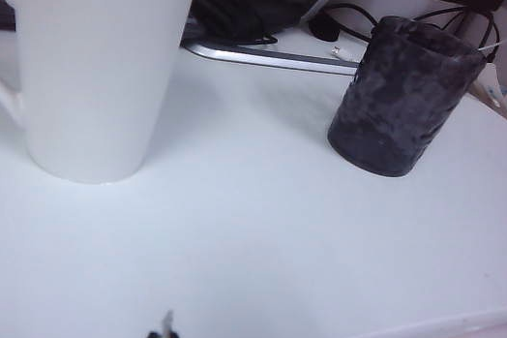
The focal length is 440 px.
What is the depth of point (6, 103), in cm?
23.0
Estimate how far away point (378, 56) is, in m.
0.30
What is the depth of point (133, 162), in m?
0.25
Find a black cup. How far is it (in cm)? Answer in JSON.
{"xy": [399, 99], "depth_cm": 30.4}
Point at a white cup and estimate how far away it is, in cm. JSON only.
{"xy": [99, 55], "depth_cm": 19.7}
